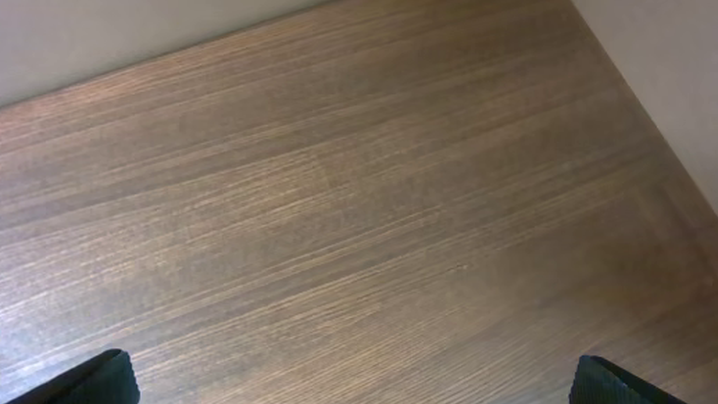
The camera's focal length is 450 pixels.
**Question:** From the camera's point of view, is point 257,333 or point 625,117 farther away?
**Answer:** Of point 625,117 and point 257,333, the one sitting further away is point 625,117.

**Question:** i need the depth for point 685,90
**Answer:** In camera coordinates, point 685,90 has a depth of 405 millimetres.

**Question:** Estimate the real-world distance between point 685,90 and point 702,28.
**Answer:** A straight line from point 685,90 to point 702,28 would be 54 millimetres long.

**Question:** Point 375,102 further away than point 278,349? Answer yes or no.
**Answer:** yes

**Question:** Tell me how far into the scene point 471,102 sits, measured from the camera.
**Answer:** From the look of it, point 471,102 is 431 millimetres from the camera.

